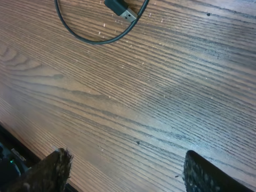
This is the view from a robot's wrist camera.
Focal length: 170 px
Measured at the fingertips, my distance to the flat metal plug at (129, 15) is 12.8cm.
